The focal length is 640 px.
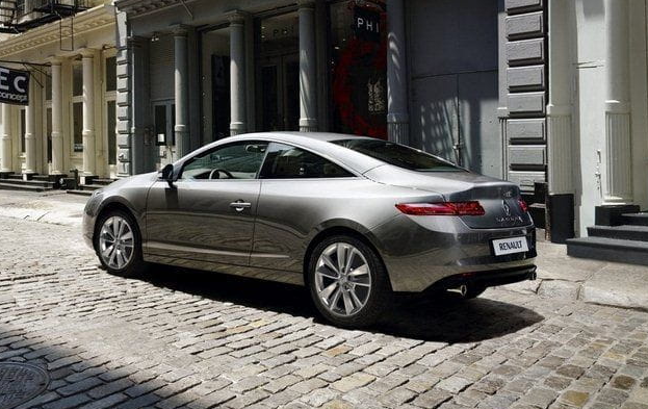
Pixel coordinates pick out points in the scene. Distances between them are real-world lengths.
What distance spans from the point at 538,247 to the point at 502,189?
4.30 metres

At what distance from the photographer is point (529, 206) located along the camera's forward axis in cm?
986

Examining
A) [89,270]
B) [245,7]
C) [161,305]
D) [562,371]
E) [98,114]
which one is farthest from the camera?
[98,114]

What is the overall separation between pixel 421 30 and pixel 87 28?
12226 mm

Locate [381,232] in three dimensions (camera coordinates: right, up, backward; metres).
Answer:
(0.43, -0.21, -4.77)

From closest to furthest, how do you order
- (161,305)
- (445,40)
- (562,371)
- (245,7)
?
(562,371), (161,305), (445,40), (245,7)

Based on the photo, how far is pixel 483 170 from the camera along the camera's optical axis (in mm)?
11357

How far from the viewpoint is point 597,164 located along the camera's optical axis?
9153 millimetres

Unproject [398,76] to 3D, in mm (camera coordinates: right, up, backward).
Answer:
(1417, 2420, -12075)

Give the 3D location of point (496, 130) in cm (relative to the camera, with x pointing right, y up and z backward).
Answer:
(301, 129, -1114)

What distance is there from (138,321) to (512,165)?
6.93 meters

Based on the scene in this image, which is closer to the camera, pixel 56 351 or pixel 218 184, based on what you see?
pixel 56 351

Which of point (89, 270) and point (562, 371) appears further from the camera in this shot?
point (89, 270)

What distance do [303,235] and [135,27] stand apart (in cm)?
1468

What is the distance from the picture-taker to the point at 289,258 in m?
5.38

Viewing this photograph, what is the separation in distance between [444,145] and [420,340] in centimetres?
758

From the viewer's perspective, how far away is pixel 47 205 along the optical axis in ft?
52.8

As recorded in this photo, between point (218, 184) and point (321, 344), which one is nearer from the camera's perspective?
point (321, 344)

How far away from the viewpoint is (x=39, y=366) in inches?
159

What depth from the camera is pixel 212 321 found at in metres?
5.28

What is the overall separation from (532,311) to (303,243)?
222 cm

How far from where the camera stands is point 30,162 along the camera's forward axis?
76.9 ft

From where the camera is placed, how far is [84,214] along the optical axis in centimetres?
749
